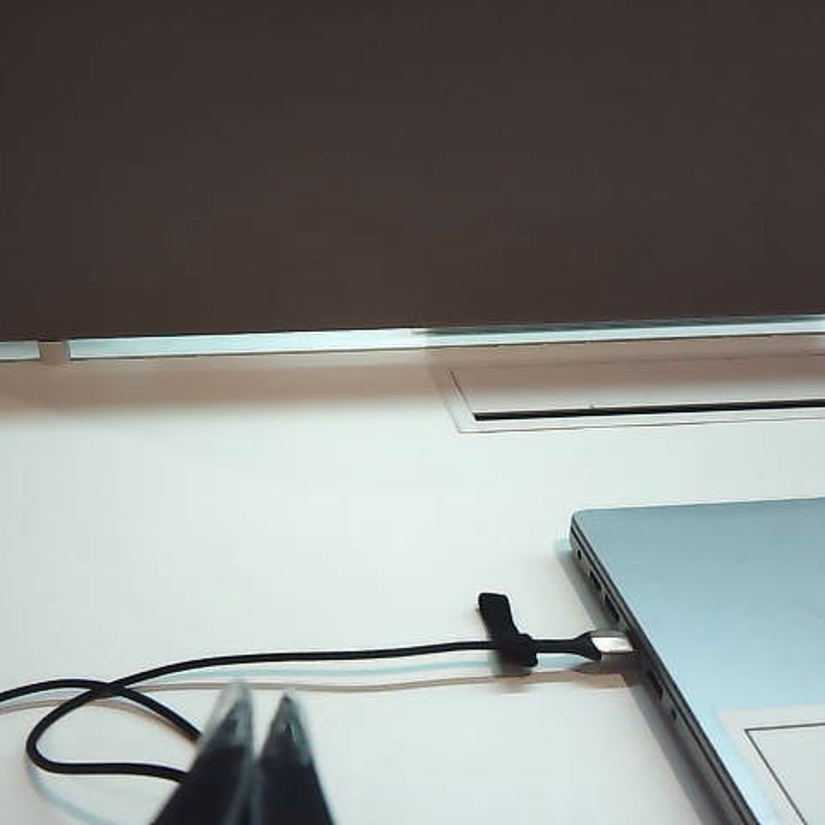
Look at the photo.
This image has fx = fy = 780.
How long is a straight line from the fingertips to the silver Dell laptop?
29.9 centimeters.

